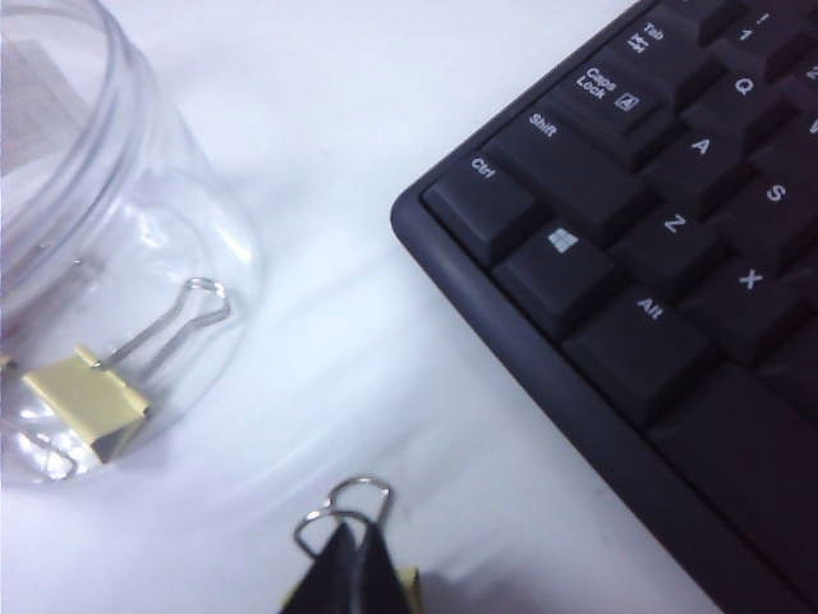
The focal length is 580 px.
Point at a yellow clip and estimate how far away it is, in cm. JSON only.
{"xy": [92, 399], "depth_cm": 14.2}
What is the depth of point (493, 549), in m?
0.12
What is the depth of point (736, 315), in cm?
11.7
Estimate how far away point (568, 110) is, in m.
0.15
